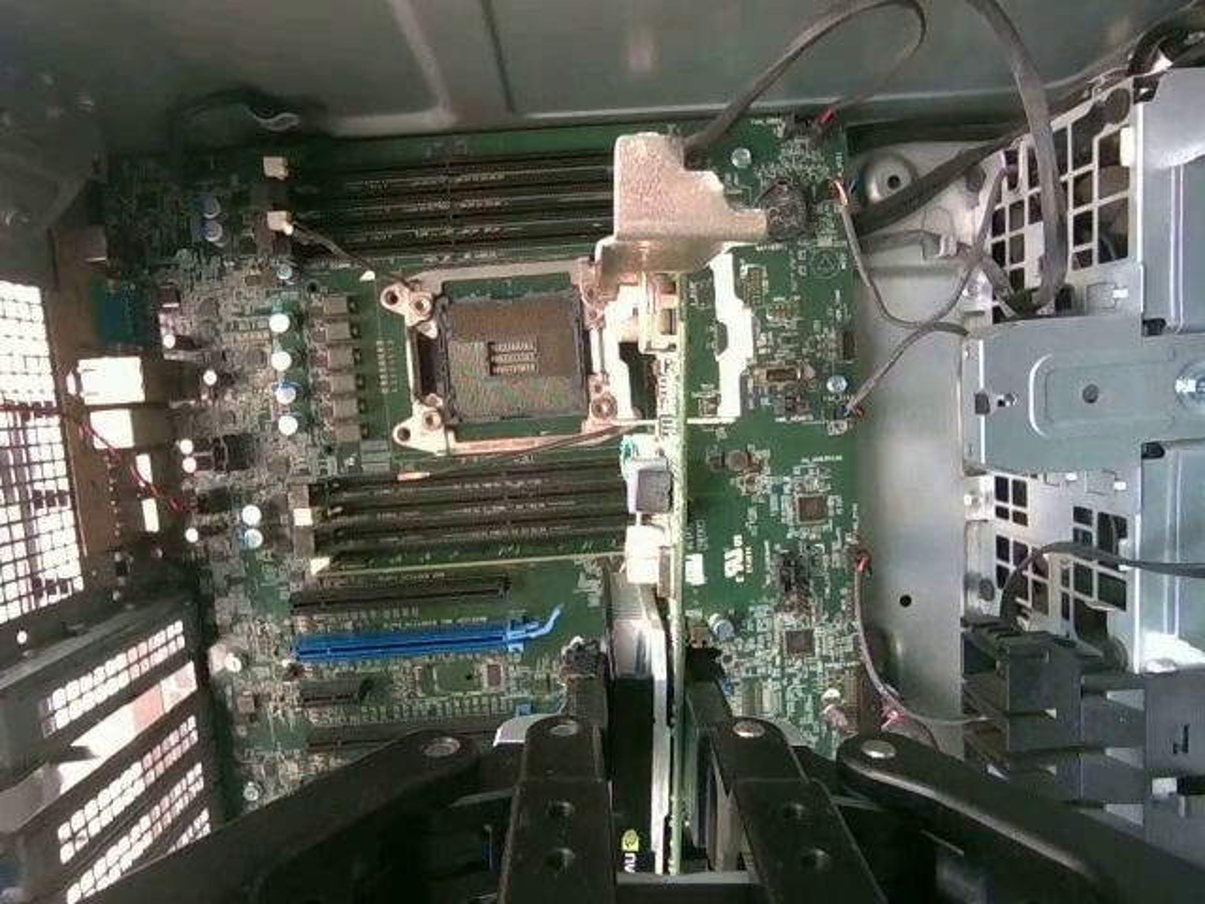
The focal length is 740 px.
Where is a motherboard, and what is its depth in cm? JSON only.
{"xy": [441, 456], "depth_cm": 30.7}
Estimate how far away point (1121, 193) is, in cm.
24.2
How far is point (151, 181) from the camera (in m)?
0.297
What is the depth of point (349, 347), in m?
0.301
